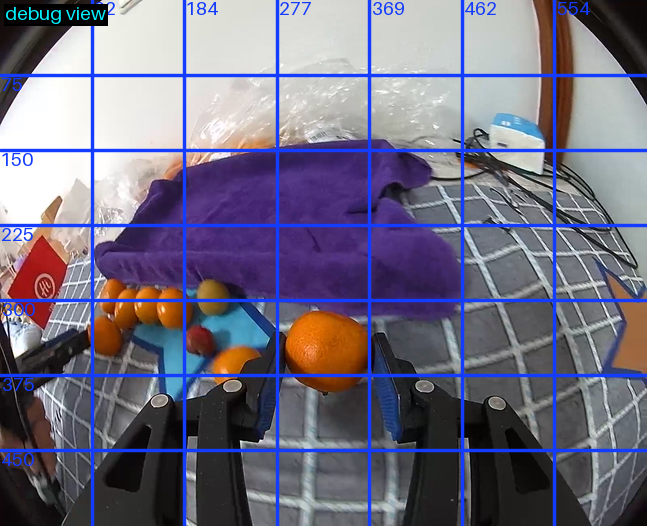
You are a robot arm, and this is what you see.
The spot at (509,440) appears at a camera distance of 5 cm.
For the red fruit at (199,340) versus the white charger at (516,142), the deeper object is the white charger.
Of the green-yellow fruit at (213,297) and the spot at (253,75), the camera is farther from the spot at (253,75).
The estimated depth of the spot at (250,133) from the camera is 36 cm.
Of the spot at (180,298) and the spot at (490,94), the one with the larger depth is the spot at (490,94).
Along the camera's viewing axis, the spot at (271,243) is 21 cm out.
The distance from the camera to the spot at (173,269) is 19 cm.
